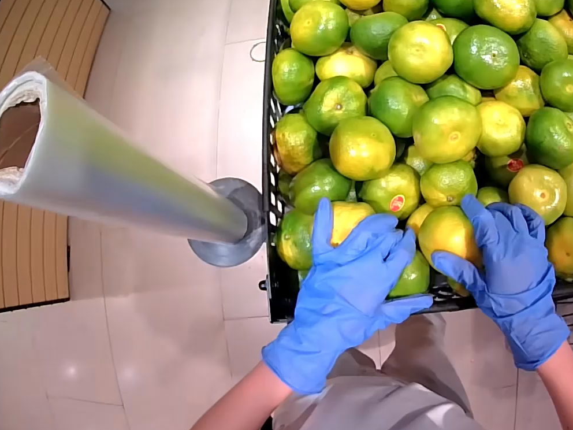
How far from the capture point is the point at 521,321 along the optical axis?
24.1cm

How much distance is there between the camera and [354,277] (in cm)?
29.7

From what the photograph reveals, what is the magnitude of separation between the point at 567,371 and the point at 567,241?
149 millimetres

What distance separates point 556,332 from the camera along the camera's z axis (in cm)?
22.7

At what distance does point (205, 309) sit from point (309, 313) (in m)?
1.16

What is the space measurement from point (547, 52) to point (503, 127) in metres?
0.11

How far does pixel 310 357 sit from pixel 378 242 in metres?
0.12

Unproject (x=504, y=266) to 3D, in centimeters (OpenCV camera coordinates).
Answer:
(17.6, 3.8, 24.6)

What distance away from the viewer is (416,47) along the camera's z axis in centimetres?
29.2

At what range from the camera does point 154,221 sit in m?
0.24

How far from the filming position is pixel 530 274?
242 millimetres

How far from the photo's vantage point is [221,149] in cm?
144.8

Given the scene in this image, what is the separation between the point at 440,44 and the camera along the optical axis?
11.27 inches

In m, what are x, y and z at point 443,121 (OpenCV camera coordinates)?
(0.134, -0.087, 0.286)

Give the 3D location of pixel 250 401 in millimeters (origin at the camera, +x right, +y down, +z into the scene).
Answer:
(-42, 173, 305)

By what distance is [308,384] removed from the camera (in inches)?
11.70
